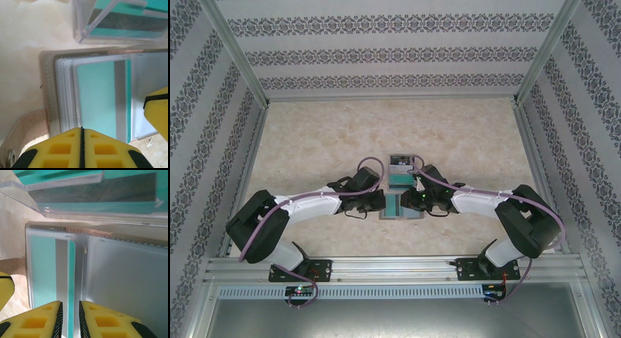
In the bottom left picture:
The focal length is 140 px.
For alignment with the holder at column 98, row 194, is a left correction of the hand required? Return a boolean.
false
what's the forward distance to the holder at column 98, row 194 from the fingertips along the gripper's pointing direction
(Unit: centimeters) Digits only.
1.4
